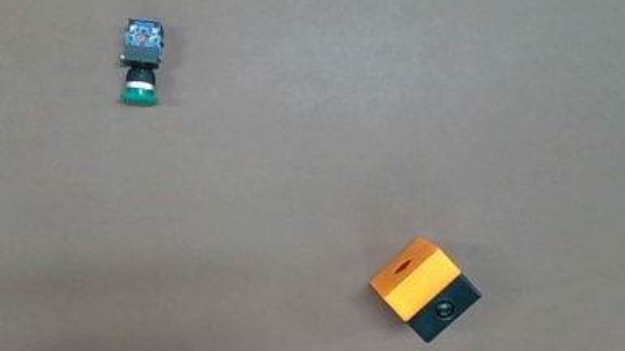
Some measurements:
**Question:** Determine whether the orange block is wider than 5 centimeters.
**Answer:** yes

